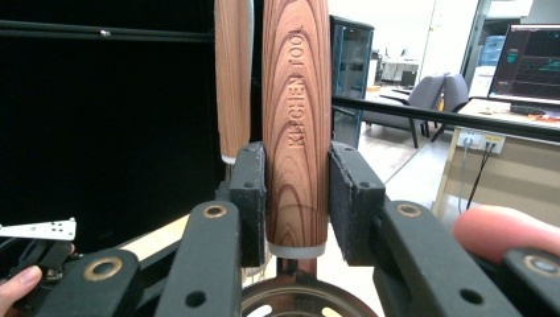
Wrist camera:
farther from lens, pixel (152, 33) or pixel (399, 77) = pixel (399, 77)
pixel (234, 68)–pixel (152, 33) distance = 1106 mm
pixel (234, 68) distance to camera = 155 mm
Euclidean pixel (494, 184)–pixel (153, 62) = 1568 mm
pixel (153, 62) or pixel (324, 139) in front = pixel (324, 139)
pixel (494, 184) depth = 1297 mm
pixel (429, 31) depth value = 3669 mm
